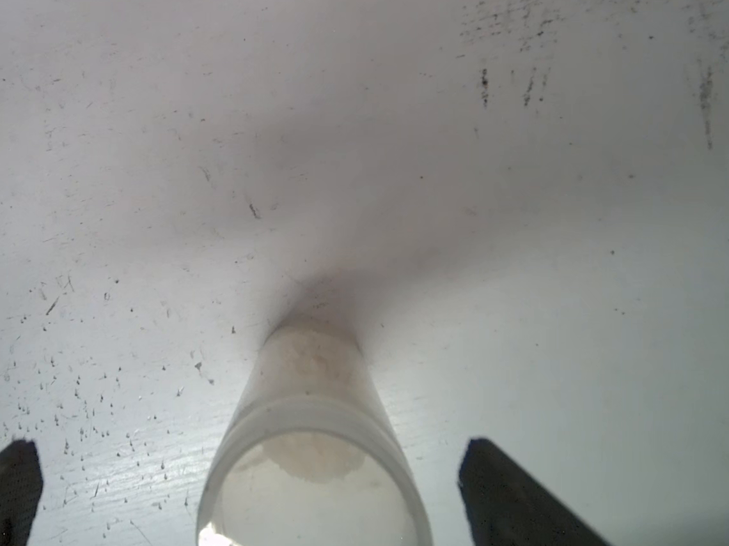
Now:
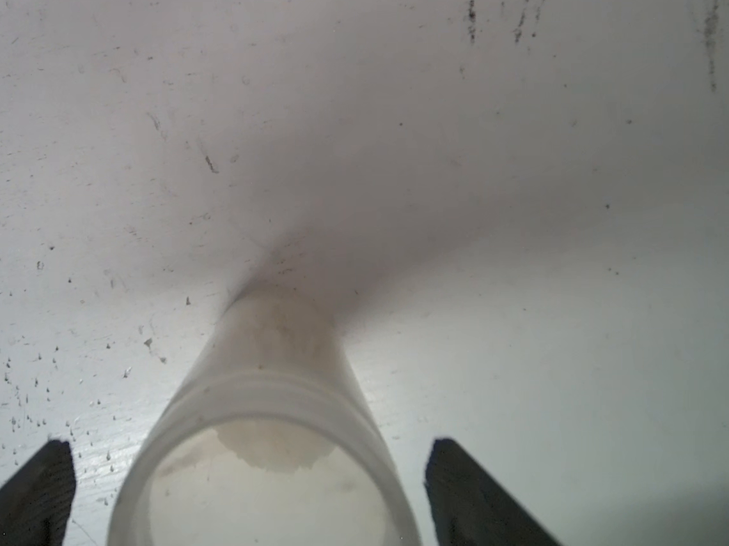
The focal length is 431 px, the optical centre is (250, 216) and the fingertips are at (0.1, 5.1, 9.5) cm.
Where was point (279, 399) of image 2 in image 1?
[320, 417]
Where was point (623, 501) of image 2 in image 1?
[632, 525]
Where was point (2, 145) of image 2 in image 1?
[77, 193]
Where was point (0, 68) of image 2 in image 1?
[77, 128]
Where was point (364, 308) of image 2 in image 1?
[390, 340]
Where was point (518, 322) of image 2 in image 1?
[532, 354]
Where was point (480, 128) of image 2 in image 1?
[494, 181]
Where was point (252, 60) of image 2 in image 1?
[290, 122]
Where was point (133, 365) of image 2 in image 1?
[185, 385]
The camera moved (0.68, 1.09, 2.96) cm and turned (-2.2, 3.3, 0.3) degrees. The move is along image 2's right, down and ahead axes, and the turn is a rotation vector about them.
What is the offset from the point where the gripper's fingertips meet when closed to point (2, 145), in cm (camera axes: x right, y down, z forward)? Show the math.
Same point in image 1: (77, 193)
Lens distortion: small
Without the rotation = (77, 193) rotated by (2.2, -3.3, -0.3) degrees = (47, 177)
Disparity in x = 47 − 2 = 45 px
Pixels from centre = 47 − 250 = -203 px
Depth = (focal length × move right − pixels from centre × move ahead) / disparity = (431 × 0.68 − (-203) × 2.96) / 45 = (293.08 − (-600.88)) / 45 = 893.96 / 45 = 19.9 cm
Right of the camera ≈ -11.5 cm
Down from the camera ≈ -3.0 cm
From the fingertips = (right, down, depth) − fingertips = (-11.5, -3.0, 19.9) − (0.1, 5.1, 9.5) = (-11.6, -8.1, 10.4) cm
Between the fingers? no
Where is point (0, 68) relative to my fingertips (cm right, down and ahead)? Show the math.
Same point in image 1: (77, 128)
Lens distortion: small
Without the rotation = (77, 128) rotated by (2.2, -3.3, -0.3) degrees = (45, 109)
Disparity in x = 45 − 0 = 45 px
Pixels from centre = 45 − 250 = -205 px
Depth = (focal length × move right − pixels from centre × move ahead) / disparity = (431 × 0.68 − (-205) × 2.96) / 45 = (293.08 − (-606.8)) / 45 = 899.88 / 45 = 20.0 cm
Right of the camera ≈ -11.6 cm
Down from the camera ≈ -6.4 cm
From the fingertips = (right, down, depth) − fingertips = (-11.6, -6.4, 20.0) − (0.1, 5.1, 9.5) = (-11.7, -11.5, 10.5) cm
Between the fingers? no
